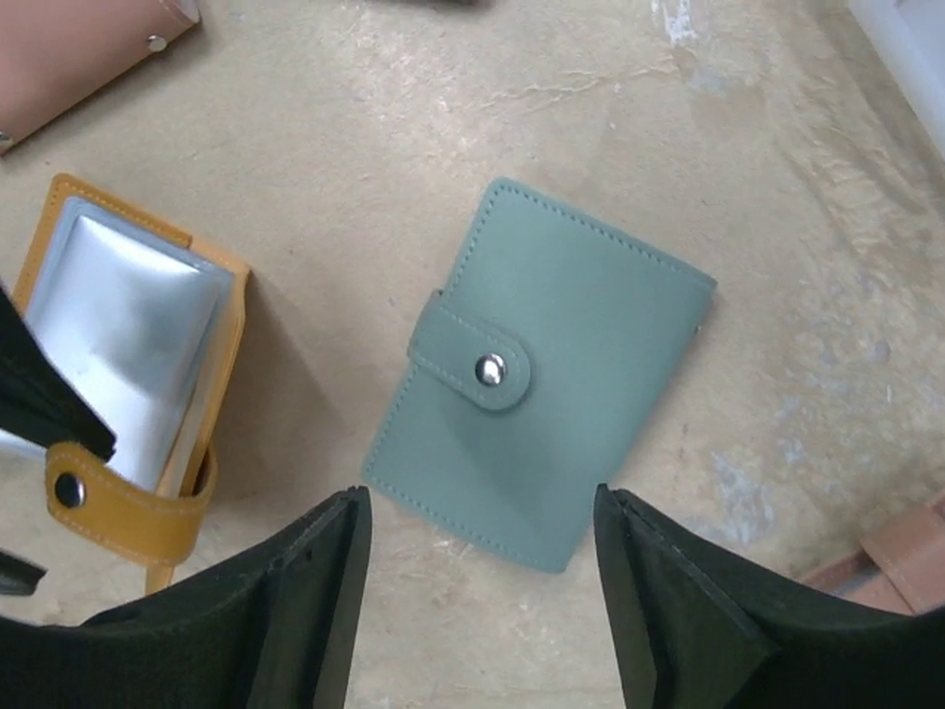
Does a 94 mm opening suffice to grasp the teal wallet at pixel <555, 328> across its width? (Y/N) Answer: Y.
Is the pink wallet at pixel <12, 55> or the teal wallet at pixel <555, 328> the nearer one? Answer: teal wallet
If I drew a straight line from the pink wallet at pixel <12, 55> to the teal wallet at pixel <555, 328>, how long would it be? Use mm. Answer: 215
